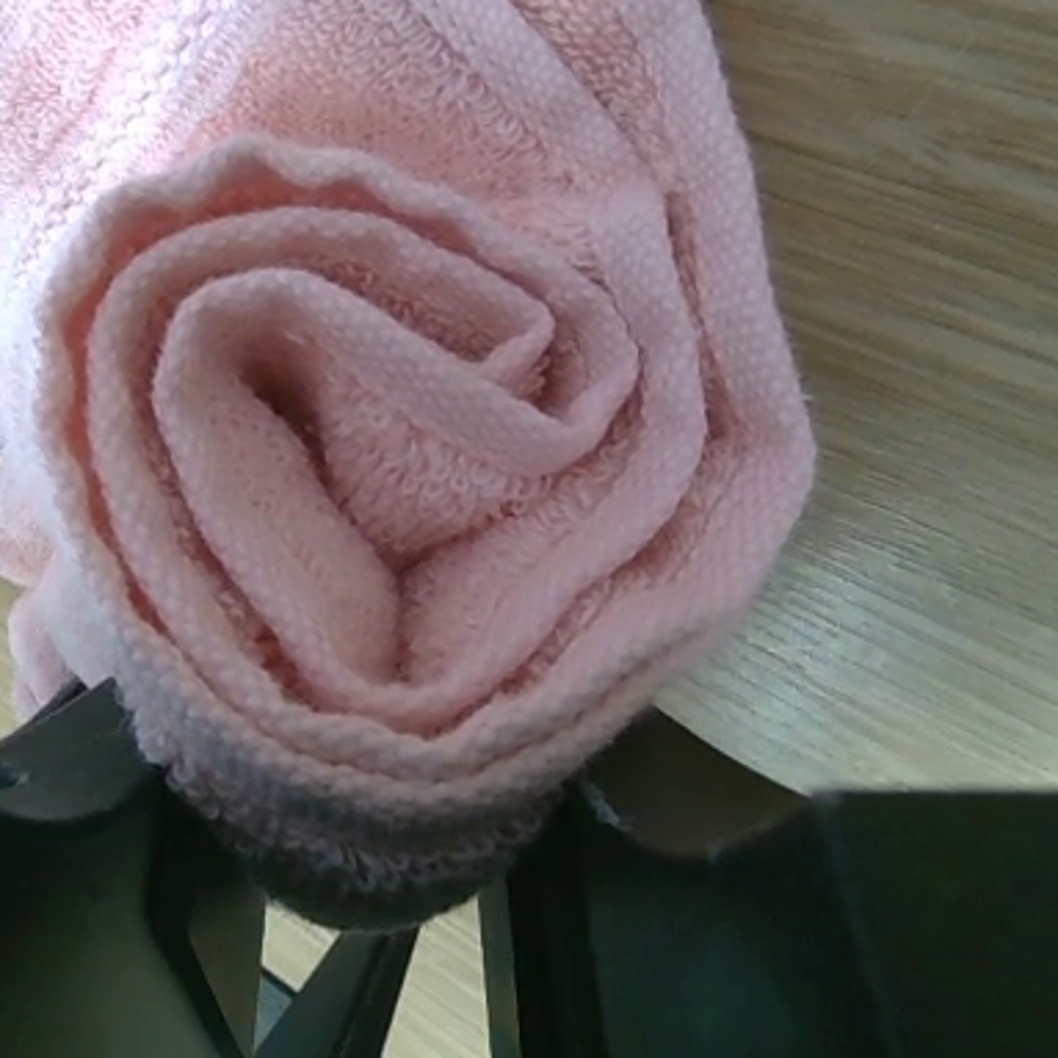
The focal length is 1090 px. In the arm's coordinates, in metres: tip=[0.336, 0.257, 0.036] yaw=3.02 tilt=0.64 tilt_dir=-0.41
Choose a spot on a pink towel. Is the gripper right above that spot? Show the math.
Pink towel: at (230, 180)
Where the gripper would land: (468, 486)
Offset right in the image ≈ -0.007 m
Offset up in the image ≈ 0.064 m
Image right, in the arm's axes = (cos(yaw), sin(yaw)) = (cos(3.02), sin(3.02)) = (-0.993, 0.121)
Image up, in the arm's axes = (-sin(yaw), cos(yaw)) = (-0.121, -0.993)
Move = offset right · image right + offset up · image up = -0.007 · (-0.993, 0.121) + 0.064 · (-0.121, -0.993) = (-0.001, -0.064) m
Goal = tip + move = (0.336, 0.257) + (-0.001, -0.064) = (0.335, 0.193) m
Distance to move = √((-0.001)² + (-0.064)²) = 0.064 m
Lined up (within 0.02 m)? 0.064 ≥ 0.02, so no
